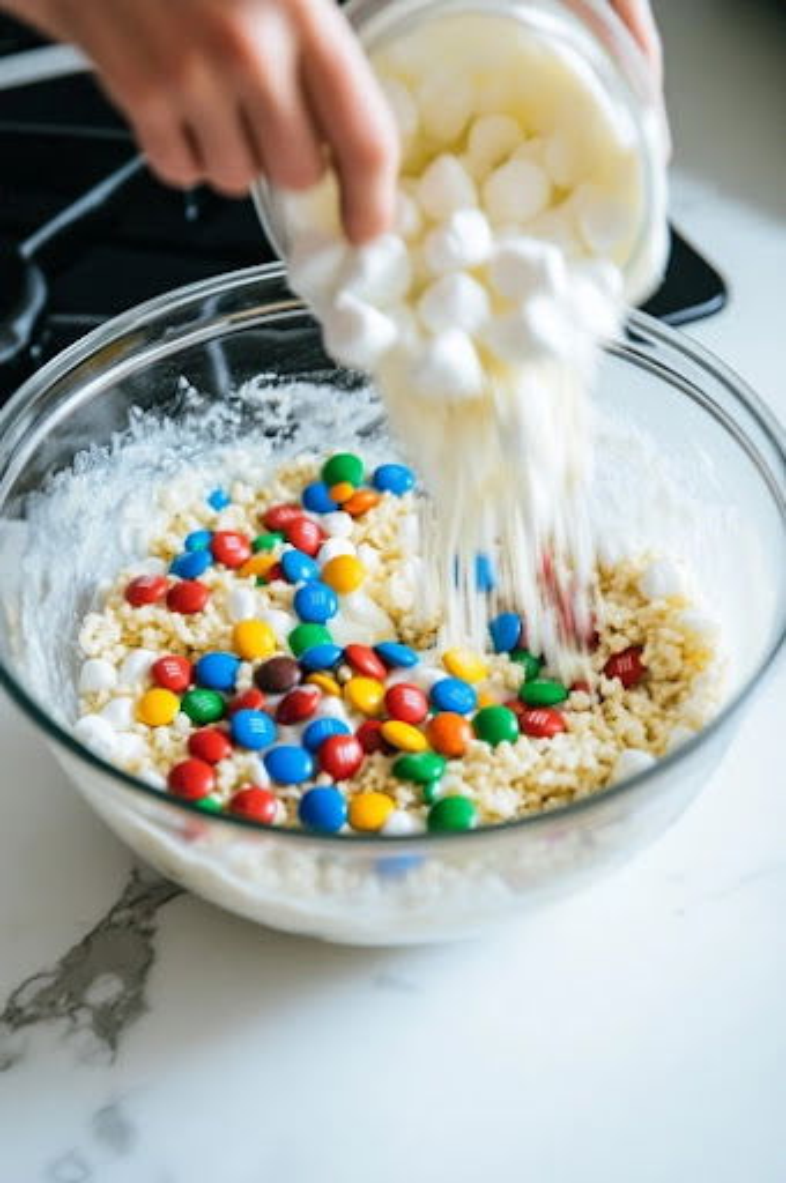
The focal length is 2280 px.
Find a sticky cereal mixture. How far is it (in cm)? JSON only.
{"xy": [366, 666], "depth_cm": 67.9}
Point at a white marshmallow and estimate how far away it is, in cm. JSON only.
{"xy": [525, 269], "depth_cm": 56.8}
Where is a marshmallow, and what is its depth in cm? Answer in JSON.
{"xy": [357, 331], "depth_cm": 56.9}
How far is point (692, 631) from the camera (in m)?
0.678
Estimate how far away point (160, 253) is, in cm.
86.1
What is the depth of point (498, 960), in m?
0.621
